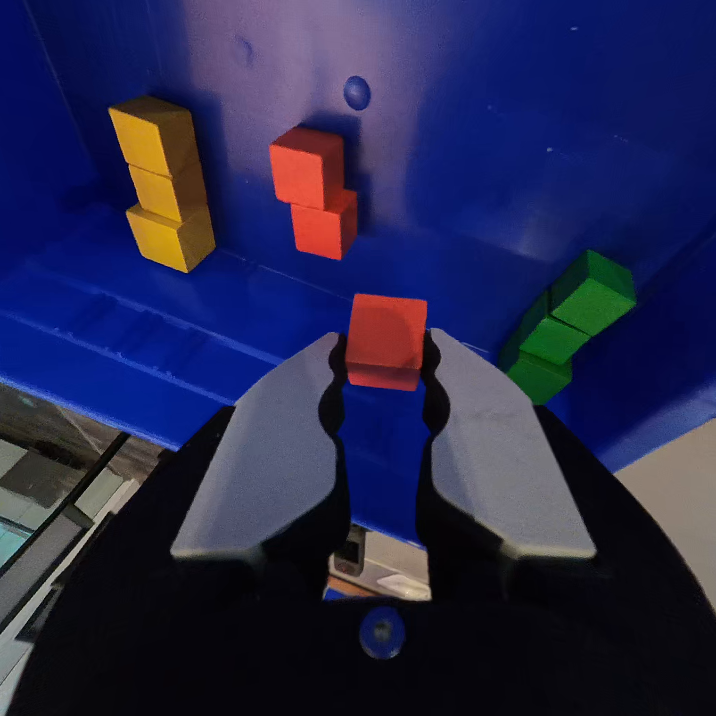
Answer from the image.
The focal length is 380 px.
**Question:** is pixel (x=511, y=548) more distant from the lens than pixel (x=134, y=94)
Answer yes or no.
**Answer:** no

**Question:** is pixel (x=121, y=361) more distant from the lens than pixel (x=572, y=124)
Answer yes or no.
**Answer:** yes

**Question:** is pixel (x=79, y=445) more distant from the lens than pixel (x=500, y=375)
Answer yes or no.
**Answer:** yes

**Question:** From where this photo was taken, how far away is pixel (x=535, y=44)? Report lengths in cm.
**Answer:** approx. 10.6 centimeters

